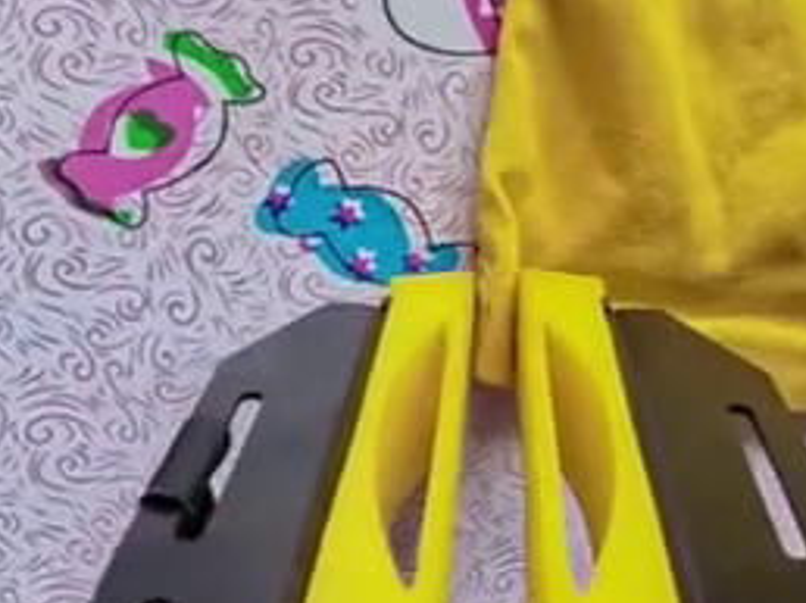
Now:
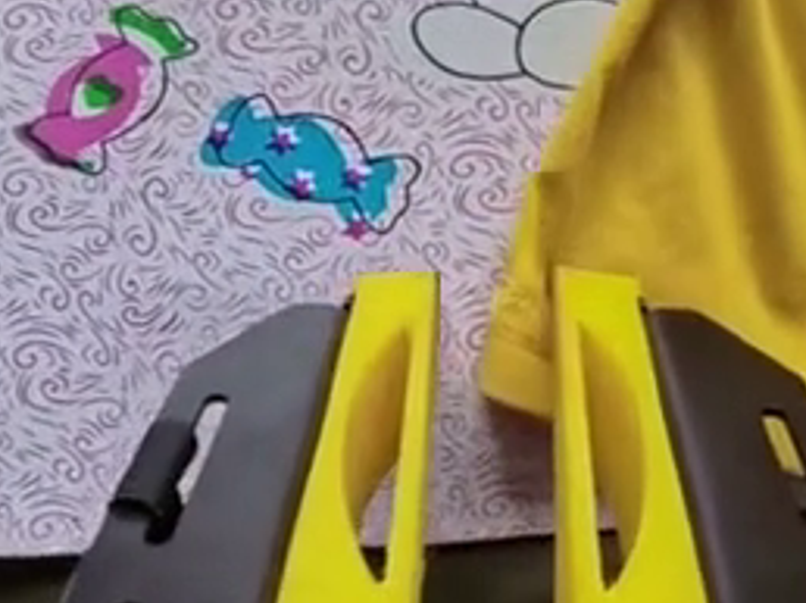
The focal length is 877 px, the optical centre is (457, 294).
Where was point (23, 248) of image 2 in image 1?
[42, 308]
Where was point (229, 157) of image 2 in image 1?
[288, 225]
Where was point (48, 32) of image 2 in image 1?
[88, 48]
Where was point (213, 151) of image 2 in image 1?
[271, 216]
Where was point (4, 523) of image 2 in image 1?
out of view
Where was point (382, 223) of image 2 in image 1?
hidden
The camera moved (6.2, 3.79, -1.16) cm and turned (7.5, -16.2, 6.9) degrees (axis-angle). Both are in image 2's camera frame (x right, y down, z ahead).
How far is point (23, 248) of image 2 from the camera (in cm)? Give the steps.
Match in image 1: (42, 308)
Lens distortion: too large to triangulate
Estimated depth ~ 17.0 cm
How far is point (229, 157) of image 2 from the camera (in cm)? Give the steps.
Match in image 1: (288, 225)
Lens distortion: small
With the camera's turn undone = (288, 225) rotated by (-7.5, 16.2, -6.9) degrees = (538, 346)
Disparity in x = 538 - 229 = 309 px
Pixels from centre = 538 - 457 = 81 px
Depth = (focal length * move right - pixels from centre * move ahead) / disparity = (877 * 6.2 - 81 * (-1.16)) / 309 = (5437.4 - (-93.96)) / 309 = 5531.36 / 309 = 17.9 cm
